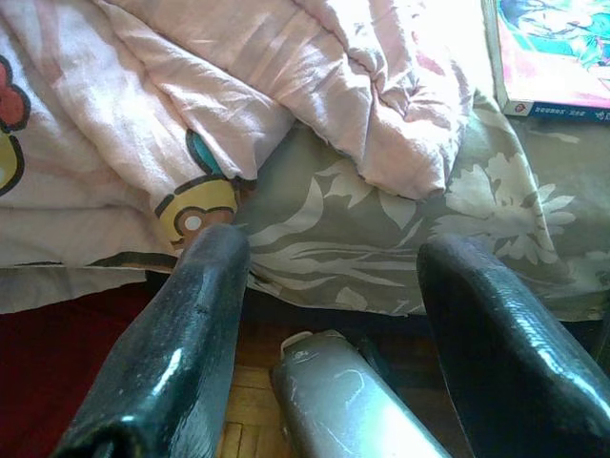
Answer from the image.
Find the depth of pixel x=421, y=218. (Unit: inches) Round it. 11 inches
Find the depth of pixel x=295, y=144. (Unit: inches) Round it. 10 inches
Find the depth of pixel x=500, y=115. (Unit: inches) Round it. 10 inches
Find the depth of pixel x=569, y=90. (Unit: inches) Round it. 11 inches
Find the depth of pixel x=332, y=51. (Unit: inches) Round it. 9 inches
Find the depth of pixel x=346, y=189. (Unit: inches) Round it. 11 inches
